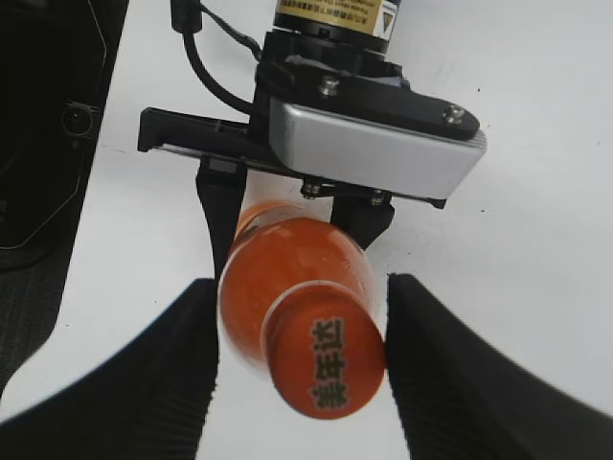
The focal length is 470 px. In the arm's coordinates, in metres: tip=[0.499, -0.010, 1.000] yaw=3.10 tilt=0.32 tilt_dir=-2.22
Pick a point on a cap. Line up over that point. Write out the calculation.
Cap: at (326, 364)
Spot straight below the gripper: (304, 311)
Offset right in the image ≈ 0.004 m
Offset up in the image ≈ -0.012 m
Image right, in the arm's axes = (cos(yaw), sin(yaw)) = (cos(3.10), sin(3.10)) = (-0.999, 0.042)
Image up, in the arm's axes = (-sin(yaw), cos(yaw)) = (-0.042, -0.999)
Move = offset right × image right + offset up × image up = 0.004 × (-0.999, 0.042) + (-0.012) × (-0.042, -0.999) = (-0.003, 0.012) m
Target = tip + move = (0.499, -0.010) + (-0.003, 0.012) = (0.496, 0.002) m
Length of the move = √((-0.003)² + 0.012²) = 0.012 m
Lined up already (within 0.02 m)? 0.012 < 0.02, so yes
